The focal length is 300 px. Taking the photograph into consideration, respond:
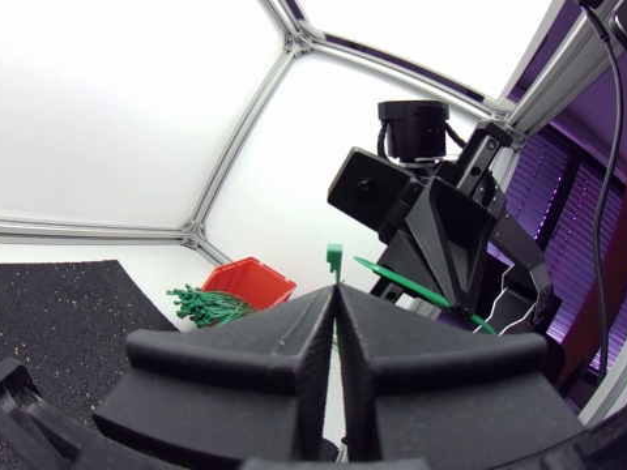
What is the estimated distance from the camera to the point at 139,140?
1.974 ft

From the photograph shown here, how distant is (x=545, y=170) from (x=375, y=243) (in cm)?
233.2

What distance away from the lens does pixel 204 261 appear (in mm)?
880

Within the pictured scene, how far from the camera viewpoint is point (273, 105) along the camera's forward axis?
0.88 m

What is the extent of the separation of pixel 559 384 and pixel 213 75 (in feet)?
7.54

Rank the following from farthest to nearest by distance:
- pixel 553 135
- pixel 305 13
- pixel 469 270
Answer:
pixel 553 135 > pixel 305 13 > pixel 469 270

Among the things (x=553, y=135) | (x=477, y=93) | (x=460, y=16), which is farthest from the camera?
(x=553, y=135)

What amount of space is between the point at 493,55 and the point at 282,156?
0.64 meters

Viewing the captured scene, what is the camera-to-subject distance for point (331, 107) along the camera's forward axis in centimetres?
82.0

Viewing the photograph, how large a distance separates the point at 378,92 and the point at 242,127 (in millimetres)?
433

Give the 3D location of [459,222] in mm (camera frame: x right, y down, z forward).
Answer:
(83, -6, 155)

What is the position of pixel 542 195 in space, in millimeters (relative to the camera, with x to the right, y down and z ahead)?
(2018, -317, 2031)

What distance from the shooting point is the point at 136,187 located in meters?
0.67

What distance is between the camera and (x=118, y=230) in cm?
64.2

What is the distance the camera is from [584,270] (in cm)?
180.3

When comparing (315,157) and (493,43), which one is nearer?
(493,43)

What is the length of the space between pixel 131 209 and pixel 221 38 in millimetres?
509

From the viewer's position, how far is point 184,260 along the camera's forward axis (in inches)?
31.88

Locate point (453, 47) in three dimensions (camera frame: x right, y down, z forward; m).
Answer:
(0.313, -0.421, 0.516)

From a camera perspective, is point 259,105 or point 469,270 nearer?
point 469,270

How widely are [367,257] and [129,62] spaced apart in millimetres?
760

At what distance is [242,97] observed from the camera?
830 millimetres

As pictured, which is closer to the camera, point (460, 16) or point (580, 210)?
point (460, 16)
